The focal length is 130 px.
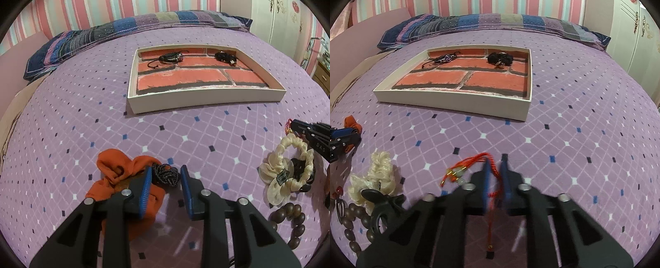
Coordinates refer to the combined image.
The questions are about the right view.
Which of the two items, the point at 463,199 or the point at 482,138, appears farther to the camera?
the point at 482,138

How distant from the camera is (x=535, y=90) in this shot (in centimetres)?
21.7

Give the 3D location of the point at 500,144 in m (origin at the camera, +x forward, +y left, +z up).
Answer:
(0.146, -0.007, -0.011)

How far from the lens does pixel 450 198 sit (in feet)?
0.22

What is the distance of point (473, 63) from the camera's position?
0.28m

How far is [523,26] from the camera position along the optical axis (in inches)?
26.87

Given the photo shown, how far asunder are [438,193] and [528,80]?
0.696ft

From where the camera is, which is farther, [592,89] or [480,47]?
[480,47]

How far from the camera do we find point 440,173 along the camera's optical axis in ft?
0.40

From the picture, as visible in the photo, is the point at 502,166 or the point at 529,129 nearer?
the point at 502,166

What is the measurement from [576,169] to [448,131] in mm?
162

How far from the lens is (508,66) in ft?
0.90

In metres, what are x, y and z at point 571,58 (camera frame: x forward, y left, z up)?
(0.357, -0.285, 0.278)

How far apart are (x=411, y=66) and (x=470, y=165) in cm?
35.9

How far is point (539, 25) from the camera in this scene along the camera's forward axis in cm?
66.6

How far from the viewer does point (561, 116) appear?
17.5 cm

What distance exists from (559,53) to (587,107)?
331 mm
